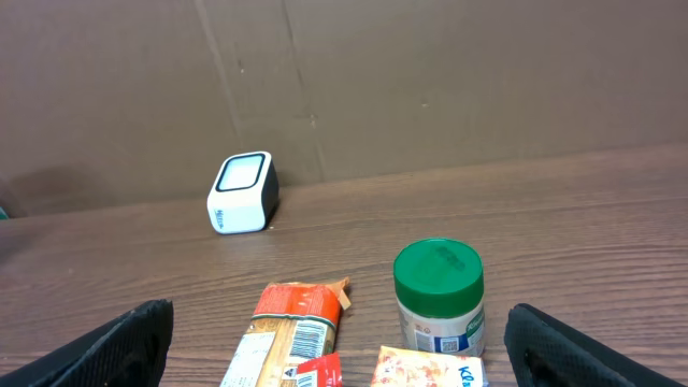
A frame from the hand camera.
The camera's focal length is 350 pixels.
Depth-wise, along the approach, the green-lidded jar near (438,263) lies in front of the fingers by 14.5 centimeters.
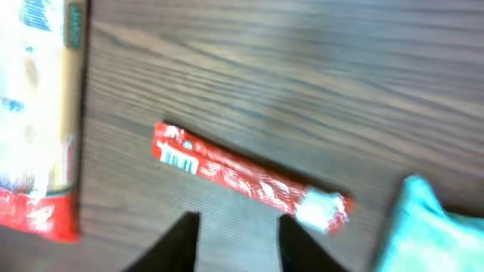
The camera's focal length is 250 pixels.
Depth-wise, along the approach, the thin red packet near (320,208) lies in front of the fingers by 7.2 centimeters.
